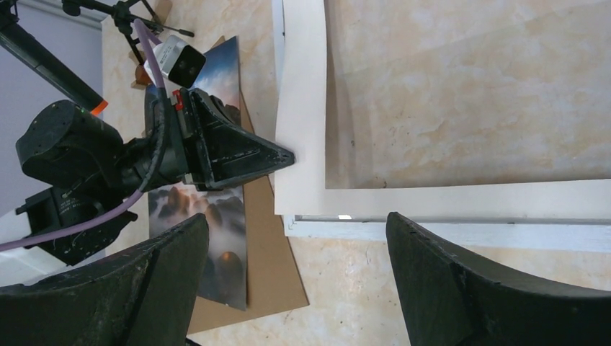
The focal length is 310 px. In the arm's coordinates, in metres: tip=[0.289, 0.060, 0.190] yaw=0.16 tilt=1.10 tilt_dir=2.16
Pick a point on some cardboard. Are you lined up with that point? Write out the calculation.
Cardboard: pixel (274, 286)
Going straight down, the gripper lands at: (415, 208)
Gap right in the image ≈ -0.192 m
Gap up in the image ≈ -0.106 m
Image right, in the arm's axes = (cos(yaw), sin(yaw)) = (cos(0.16), sin(0.16)) = (0.987, 0.159)
Image up, in the arm's axes = (-sin(yaw), cos(yaw)) = (-0.159, 0.987)
Move = gap right · image right + gap up · image up = -0.192 · (0.987, 0.159) + (-0.106) · (-0.159, 0.987) = (-0.173, -0.135) m
Target = tip + move = (0.289, 0.060) + (-0.173, -0.135) = (0.116, -0.075) m
Length of the move = √((-0.173)² + (-0.135)²) = 0.219 m
Lined up (within 0.02 m)? 0.219 ≥ 0.02, so no
